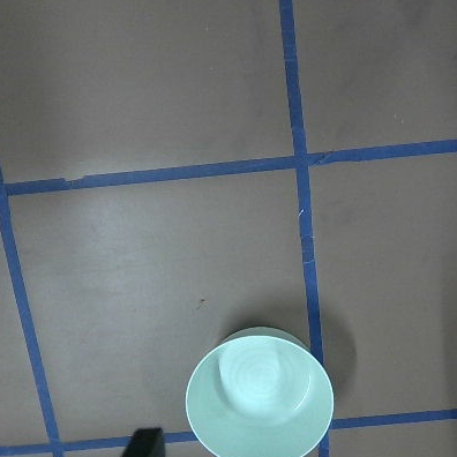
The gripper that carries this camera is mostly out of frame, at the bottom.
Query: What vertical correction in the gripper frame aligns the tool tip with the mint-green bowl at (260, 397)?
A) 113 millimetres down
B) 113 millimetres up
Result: A)
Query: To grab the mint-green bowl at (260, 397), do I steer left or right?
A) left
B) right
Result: A)
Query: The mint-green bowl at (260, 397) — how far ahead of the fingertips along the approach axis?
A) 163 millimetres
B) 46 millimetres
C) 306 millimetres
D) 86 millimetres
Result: C)
